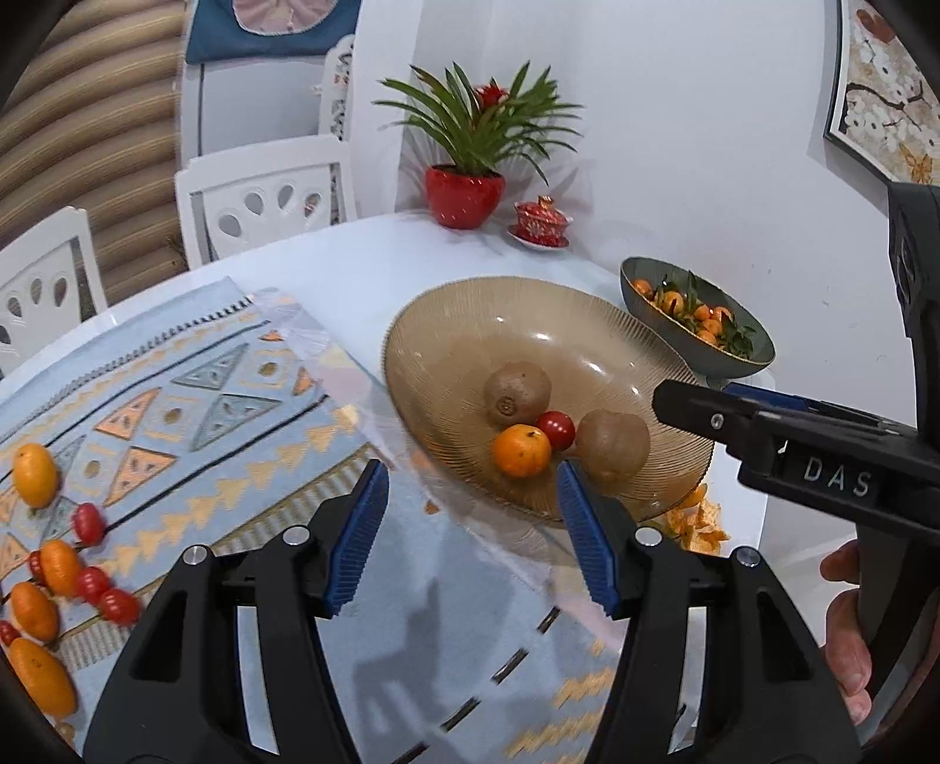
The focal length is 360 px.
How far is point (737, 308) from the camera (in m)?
0.486
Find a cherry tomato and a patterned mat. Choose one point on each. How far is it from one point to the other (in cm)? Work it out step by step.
Cherry tomato: pixel (556, 428), depth: about 27.7 cm
Patterned mat: pixel (206, 382), depth: about 26.2 cm
Difference across the image: about 30.4 cm
Depth difference = 27.7 - 26.2 = 1.5 cm
Total distance = sqrt(difference across the image^2 + depth difference^2) = sqrt(30.4^2 + 1.5^2) = 30.4 cm
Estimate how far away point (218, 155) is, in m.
0.434
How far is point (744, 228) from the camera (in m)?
0.435
